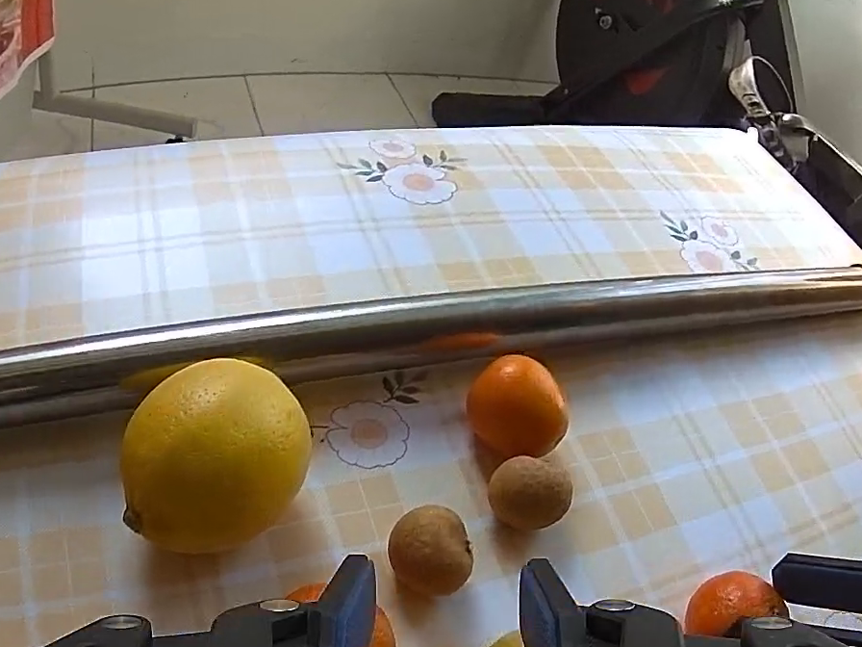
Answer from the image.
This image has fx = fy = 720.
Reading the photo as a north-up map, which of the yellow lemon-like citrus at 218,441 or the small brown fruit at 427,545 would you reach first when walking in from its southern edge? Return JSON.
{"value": "the small brown fruit"}
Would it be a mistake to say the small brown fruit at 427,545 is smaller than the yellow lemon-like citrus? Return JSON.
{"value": "no"}
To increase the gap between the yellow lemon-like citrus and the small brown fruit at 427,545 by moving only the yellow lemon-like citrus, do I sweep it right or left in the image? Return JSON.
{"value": "left"}
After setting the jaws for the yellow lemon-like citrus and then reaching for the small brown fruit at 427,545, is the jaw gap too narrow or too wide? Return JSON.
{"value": "too wide"}
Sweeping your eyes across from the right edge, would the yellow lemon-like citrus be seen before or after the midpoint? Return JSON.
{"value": "after"}
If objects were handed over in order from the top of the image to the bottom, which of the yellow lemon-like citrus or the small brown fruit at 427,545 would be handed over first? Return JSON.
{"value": "the yellow lemon-like citrus"}
